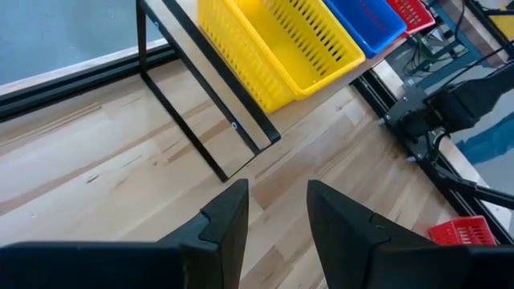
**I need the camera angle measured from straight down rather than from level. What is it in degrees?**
34 deg

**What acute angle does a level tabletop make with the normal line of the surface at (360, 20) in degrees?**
58 deg

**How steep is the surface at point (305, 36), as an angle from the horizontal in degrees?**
78 deg

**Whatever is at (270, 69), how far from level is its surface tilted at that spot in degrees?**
80 deg

